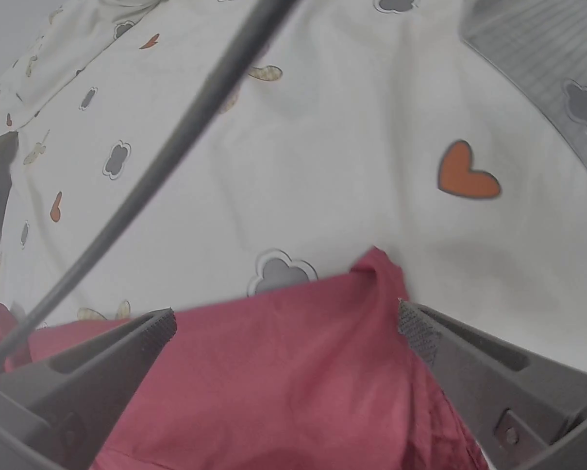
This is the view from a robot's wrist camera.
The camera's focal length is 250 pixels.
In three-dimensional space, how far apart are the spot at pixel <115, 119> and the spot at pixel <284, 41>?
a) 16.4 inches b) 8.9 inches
b) 8.9 inches
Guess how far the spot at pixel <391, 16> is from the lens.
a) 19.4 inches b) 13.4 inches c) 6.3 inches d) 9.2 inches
c) 6.3 inches
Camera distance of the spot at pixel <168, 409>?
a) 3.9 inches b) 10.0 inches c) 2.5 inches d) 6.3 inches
d) 6.3 inches
